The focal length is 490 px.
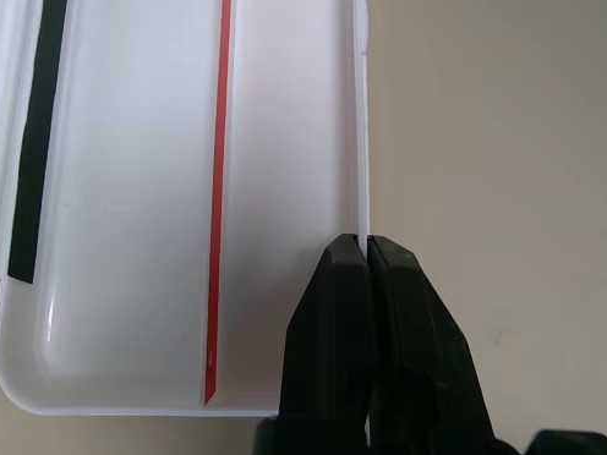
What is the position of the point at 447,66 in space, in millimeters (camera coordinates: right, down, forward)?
(42, -48, 142)

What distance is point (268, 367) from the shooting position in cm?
12.5

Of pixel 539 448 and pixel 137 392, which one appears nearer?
pixel 539 448

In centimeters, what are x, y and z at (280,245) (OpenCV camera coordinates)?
(-0.6, 0.5, 13.2)

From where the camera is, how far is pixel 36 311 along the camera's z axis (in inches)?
5.18

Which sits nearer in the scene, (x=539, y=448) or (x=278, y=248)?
(x=539, y=448)

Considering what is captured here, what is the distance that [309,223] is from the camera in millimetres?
133

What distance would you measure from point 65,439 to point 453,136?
0.426 ft

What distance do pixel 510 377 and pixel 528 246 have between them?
0.115ft

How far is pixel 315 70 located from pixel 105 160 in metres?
0.065

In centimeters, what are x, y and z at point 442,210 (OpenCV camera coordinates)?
(3.8, -0.5, 13.2)

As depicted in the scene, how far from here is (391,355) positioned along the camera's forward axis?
7.8 centimetres

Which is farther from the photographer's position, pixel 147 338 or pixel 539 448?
pixel 147 338

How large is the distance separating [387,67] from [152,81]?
0.225 feet

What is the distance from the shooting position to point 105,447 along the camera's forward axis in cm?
12.1

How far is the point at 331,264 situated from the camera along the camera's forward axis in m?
0.099

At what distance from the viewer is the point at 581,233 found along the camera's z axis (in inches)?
5.05

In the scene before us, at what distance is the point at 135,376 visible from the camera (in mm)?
127

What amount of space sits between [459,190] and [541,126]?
0.031 m

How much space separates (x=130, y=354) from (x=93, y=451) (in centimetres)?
2.5

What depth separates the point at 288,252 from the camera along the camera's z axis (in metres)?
0.132
